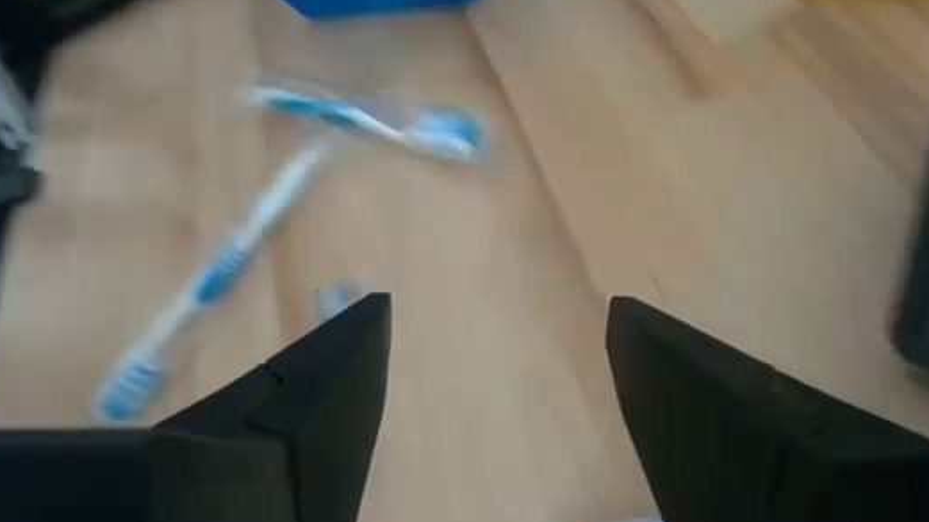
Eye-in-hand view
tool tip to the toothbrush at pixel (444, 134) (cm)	17.7
